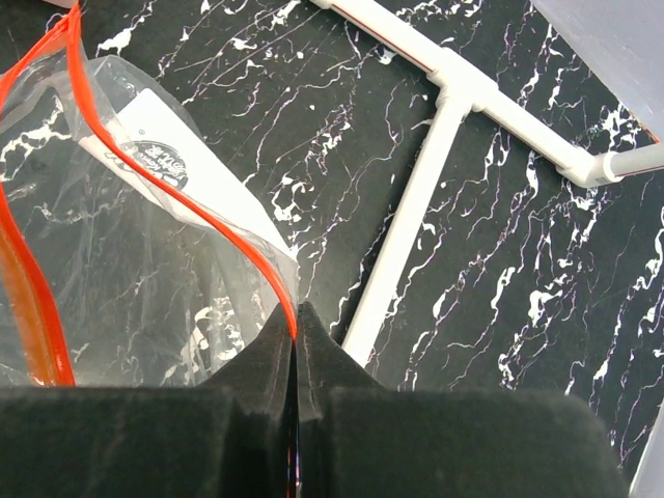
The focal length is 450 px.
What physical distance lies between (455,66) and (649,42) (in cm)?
25.4

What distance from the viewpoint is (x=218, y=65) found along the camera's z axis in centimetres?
37.9

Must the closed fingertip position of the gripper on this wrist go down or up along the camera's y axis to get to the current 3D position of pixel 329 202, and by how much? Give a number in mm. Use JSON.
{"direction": "up", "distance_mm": 61}

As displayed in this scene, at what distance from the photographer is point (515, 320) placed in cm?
49.7

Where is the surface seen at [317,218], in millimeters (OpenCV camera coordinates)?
(-14, -28, 408)

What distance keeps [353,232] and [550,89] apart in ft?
1.026

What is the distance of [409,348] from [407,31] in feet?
0.986

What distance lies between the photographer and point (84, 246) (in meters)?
0.328

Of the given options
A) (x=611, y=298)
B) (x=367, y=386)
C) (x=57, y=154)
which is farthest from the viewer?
(x=611, y=298)

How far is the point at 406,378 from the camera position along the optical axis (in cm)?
43.6

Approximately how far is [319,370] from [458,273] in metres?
0.401

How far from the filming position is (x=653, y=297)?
592 millimetres

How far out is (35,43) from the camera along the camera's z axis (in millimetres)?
319

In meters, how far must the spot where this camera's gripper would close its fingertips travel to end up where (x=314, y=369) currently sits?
0.061

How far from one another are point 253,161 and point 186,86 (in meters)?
0.082

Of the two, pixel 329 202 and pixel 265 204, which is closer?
pixel 265 204

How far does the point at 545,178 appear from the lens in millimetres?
528

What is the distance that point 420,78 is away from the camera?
46.5 centimetres

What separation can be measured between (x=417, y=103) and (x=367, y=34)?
0.271 feet

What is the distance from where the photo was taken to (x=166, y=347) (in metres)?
0.348

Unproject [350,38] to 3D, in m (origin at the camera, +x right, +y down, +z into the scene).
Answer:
(0.017, -0.201, 0.434)

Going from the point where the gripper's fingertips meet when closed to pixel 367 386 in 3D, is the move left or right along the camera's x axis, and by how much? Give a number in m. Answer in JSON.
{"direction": "right", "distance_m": 0.025}

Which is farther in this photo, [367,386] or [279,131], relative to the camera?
[279,131]

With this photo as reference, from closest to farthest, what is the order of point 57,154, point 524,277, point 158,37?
point 57,154 → point 158,37 → point 524,277

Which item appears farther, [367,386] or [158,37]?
[158,37]

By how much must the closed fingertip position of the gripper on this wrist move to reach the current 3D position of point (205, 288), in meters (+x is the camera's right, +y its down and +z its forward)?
(-0.085, 0.014, 0.215)

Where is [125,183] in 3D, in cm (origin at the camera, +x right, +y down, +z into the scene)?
(-16.3, -5.2, 34.2)
